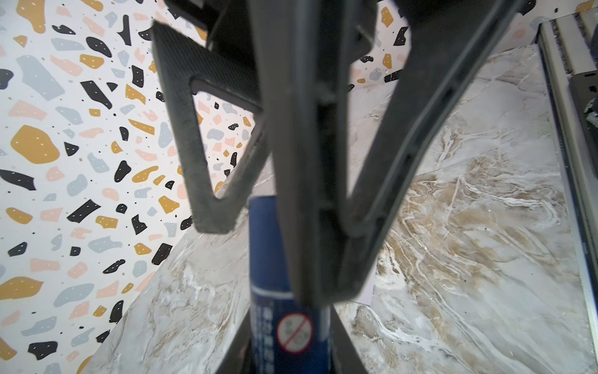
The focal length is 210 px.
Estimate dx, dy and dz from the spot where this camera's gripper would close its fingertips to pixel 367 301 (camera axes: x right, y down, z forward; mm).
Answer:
(96, 76, 179)

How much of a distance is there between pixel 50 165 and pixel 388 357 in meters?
0.659

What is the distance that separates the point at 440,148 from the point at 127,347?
70.2cm

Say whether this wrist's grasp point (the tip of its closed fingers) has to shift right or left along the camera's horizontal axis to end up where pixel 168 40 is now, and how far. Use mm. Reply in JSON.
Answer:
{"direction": "left", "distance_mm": 46}

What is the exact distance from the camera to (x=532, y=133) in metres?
0.309

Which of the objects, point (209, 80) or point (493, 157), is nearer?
point (209, 80)

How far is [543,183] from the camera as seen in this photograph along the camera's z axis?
26.4 centimetres

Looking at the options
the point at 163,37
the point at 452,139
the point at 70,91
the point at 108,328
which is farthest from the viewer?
the point at 108,328

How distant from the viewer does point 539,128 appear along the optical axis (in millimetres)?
309

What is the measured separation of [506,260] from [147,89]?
754 mm

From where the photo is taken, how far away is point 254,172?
10.1 cm

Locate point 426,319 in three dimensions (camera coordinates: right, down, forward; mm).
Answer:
(148, 128, 235)

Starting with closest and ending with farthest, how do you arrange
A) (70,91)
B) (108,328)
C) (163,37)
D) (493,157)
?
1. (163,37)
2. (493,157)
3. (70,91)
4. (108,328)

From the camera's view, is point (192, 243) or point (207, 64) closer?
point (207, 64)

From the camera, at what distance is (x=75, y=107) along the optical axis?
44.0 cm

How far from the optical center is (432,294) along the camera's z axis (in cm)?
24.7

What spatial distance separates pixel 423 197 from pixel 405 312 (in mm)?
164

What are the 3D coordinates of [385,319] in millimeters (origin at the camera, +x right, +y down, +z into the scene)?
(110, 137, 253)

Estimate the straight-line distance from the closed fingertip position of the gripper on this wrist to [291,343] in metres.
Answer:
0.041

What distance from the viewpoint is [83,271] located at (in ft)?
1.510

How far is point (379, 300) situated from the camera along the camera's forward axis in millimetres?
268

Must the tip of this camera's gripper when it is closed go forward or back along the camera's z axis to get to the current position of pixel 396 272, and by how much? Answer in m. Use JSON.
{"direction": "forward", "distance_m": 0.185}

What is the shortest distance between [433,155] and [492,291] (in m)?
0.217

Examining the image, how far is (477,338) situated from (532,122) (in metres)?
0.318

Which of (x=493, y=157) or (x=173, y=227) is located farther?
(x=173, y=227)

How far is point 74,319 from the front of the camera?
0.451m

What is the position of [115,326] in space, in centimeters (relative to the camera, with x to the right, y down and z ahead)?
(-43.5, 29.1, 50.6)
